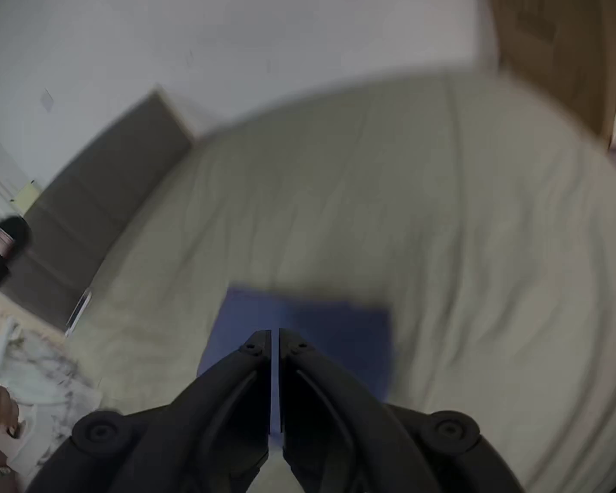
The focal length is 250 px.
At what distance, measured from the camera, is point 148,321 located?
378 mm

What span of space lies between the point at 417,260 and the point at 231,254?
0.917 ft

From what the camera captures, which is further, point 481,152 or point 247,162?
point 247,162

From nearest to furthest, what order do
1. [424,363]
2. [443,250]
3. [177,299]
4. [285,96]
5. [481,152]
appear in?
[424,363], [443,250], [481,152], [177,299], [285,96]

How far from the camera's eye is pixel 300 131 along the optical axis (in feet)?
1.786

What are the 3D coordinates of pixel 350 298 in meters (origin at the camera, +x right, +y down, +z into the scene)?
(0.049, 0.059, 0.274)

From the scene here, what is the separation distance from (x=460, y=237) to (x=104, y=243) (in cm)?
102.6

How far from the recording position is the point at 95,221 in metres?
0.655

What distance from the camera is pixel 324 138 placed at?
484 millimetres

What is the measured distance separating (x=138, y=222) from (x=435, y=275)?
0.797 m

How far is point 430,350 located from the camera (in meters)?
0.210

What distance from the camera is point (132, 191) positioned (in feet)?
2.612

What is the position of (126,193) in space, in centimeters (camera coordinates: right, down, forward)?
(-71.2, -20.4, 77.2)

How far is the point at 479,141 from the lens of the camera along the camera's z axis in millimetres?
324

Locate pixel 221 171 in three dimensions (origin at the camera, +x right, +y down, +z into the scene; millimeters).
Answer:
(-217, -190, 576)

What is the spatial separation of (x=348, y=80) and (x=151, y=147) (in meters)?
0.847

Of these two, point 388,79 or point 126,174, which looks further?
point 126,174

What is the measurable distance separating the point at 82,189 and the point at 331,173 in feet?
2.822

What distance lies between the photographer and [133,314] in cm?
40.6

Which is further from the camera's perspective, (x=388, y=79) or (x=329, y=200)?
(x=388, y=79)

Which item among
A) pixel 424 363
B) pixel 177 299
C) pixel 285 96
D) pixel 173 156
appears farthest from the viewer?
pixel 173 156

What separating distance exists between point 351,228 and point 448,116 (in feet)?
1.045

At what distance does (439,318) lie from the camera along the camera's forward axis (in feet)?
0.731
